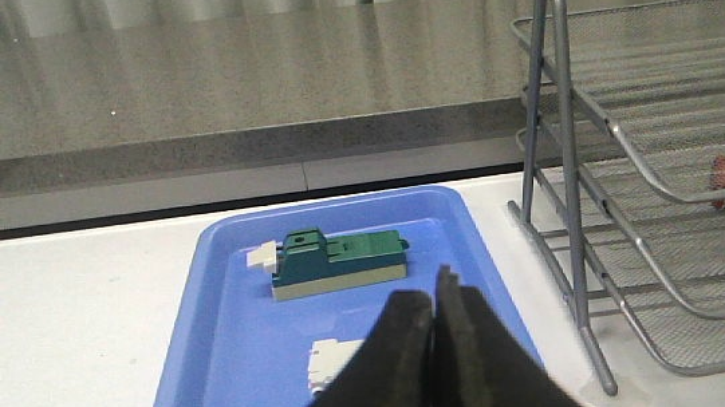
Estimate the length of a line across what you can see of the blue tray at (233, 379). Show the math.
True size ≈ 26.3 cm
Opposite edges: (164, 367), (486, 250)
Apparent size = √((486 − 164)² + (367 − 250)²) = 343 px
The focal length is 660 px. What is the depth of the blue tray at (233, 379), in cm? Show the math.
Depth = focal length × true size ÷ apparent size = 660 × 26.3 ÷ 343 = 50.6 cm
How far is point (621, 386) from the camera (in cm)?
46.4
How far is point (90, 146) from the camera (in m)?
0.67
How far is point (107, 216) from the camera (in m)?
0.71
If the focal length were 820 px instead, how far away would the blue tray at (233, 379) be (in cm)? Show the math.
Depth = focal length × true size ÷ apparent size = 820 × 26.3 ÷ 343 = 62.9 cm
